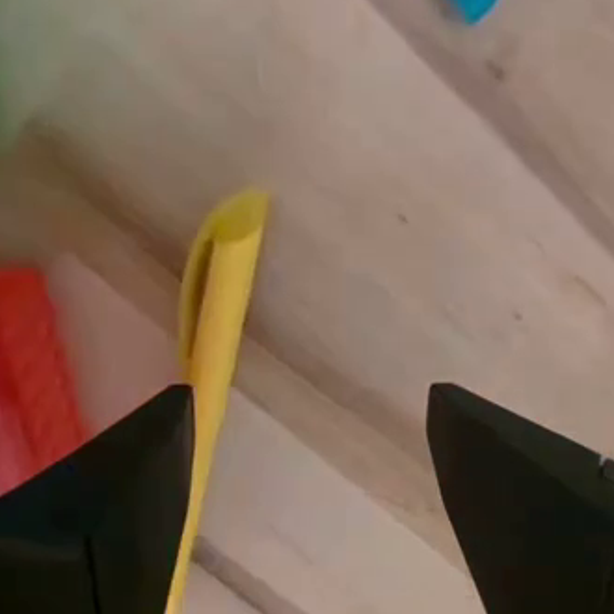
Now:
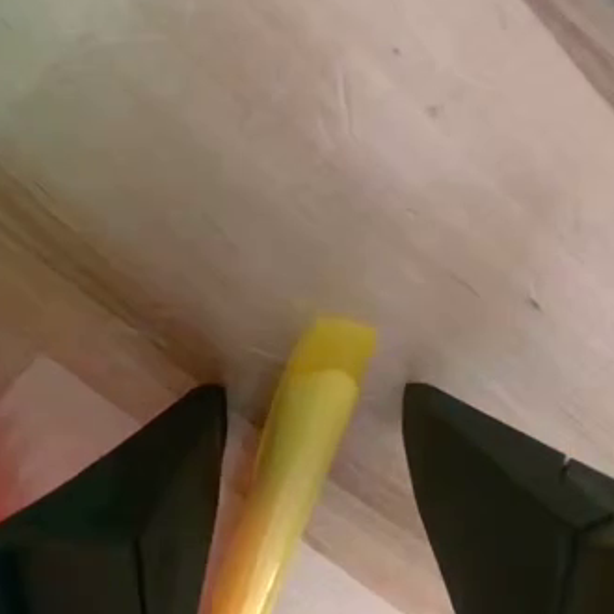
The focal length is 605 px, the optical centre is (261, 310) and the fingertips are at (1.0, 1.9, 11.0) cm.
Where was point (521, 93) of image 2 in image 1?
[383, 73]
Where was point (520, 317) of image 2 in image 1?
[393, 225]
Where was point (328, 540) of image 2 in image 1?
[265, 398]
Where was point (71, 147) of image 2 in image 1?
[90, 110]
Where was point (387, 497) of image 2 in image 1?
[317, 371]
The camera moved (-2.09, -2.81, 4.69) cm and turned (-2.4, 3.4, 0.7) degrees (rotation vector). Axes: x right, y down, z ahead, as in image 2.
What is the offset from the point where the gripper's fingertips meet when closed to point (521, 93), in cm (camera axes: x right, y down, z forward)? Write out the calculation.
Same point in image 1: (383, 73)
Lens distortion: small
With the camera's turn undone = (383, 73) rotated by (2.4, -3.4, -0.7) degrees = (345, 45)
Parallax in x = 345 - 521 = -176 px
Pixels from centre = 345 - 261 = 84 px
Depth = (focal length * move right - pixels from centre * move ahead) / parallax = (605 * (-2.09) - 84 * 4.69) / (-176) = (-1264.45 - 393.96) / (-176) = -1658.41 / (-176) = 9.4 cm
Right of the camera = (x - centre x) * depth / focal length = (521 - 261) * 9.4 / 605 = 4.0 cm
Down from the camera = (y - centre y) * depth / focal length = (93 - 310) * 9.4 / 605 = -3.4 cm
Offset = (right, down, depth) - fingertips = (4.0, -3.4, 9.4) - (1.0, 1.9, 11.0) = (3.0, -5.3, -1.6) cm
Between the fingers? no
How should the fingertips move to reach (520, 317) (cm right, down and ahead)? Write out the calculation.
Same point in image 1: (393, 225)
Lens distortion: small
With the camera's turn undone = (393, 225) rotated by (2.4, -3.4, -0.7) degrees = (355, 199)
Parallax in x = 355 - 520 = -165 px
Pixels from centre = 355 - 261 = 94 px
Depth = (focal length * move right - pixels from centre * move ahead) / parallax = (605 * (-2.09) - 94 * 4.69) / (-165) = (-1264.45 - 440.86) / (-165) = -1705.31 / (-165) = 10.3 cm
Right of the camera = (x - centre x) * depth / focal length = (520 - 261) * 10.3 / 605 = 4.4 cm
Down from the camera = (y - centre y) * depth / focal length = (317 - 310) * 10.3 / 605 = 0.1 cm
Offset = (right, down, depth) - fingertips = (4.4, 0.1, 10.3) - (1.0, 1.9, 11.0) = (3.4, -1.8, -0.7) cm
Between the fingers? no
